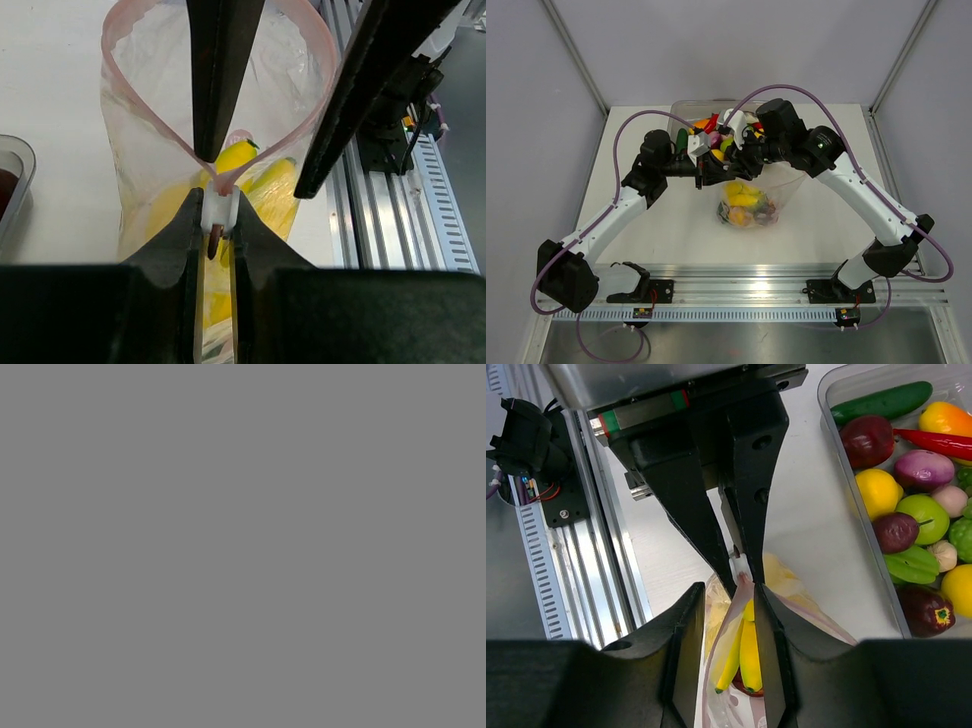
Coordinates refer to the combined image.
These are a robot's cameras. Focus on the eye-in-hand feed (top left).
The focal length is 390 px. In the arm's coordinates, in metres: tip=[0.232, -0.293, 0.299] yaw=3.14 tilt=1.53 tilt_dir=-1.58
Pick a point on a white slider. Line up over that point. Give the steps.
White slider: at (221, 203)
Where the gripper would land: (220, 201)
Error right in the picture ≈ -0.001 m
Error up in the picture ≈ -0.017 m
Picture right, in the arm's axes = (cos(yaw), sin(yaw)) = (cos(3.14), sin(3.14)) = (-1.000, 0.002)
Picture up, in the arm's axes = (-sin(yaw), cos(yaw)) = (-0.002, -1.000)
Move = error right * picture right + error up * picture up = -0.001 * (-1.000, 0.002) + (-0.017) * (-0.002, -1.000) = (0.001, 0.017) m
Goal = tip + move = (0.232, -0.293) + (0.001, 0.017) = (0.233, -0.276) m
Length of the move = sqrt(0.001^2 + 0.017^2) = 0.017 m
Lined up to begin with (within 0.02 m)? 0.017 < 0.02, so yes
